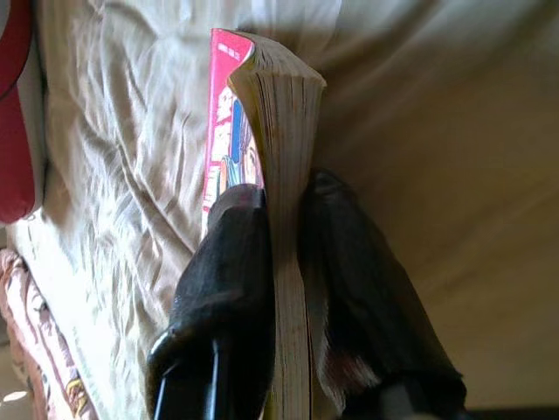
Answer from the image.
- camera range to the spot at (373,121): 0.11 m.
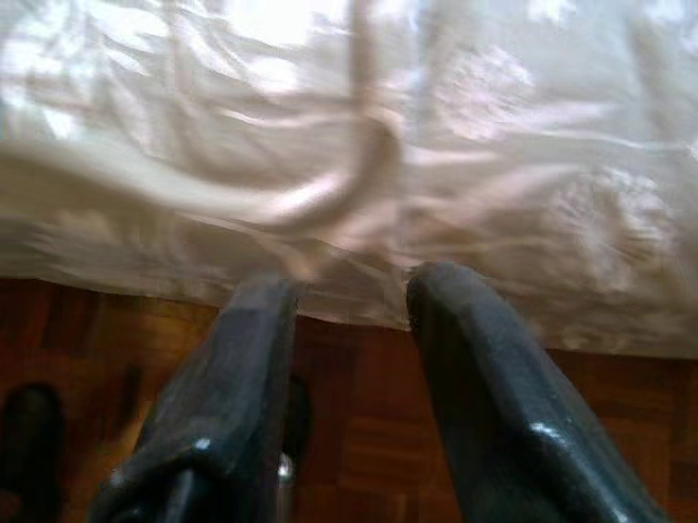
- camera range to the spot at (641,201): 0.26 m.
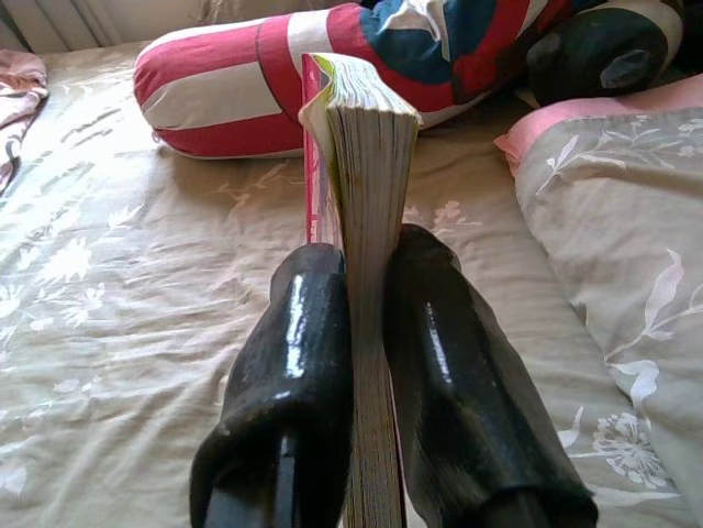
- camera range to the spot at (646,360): 0.37 m.
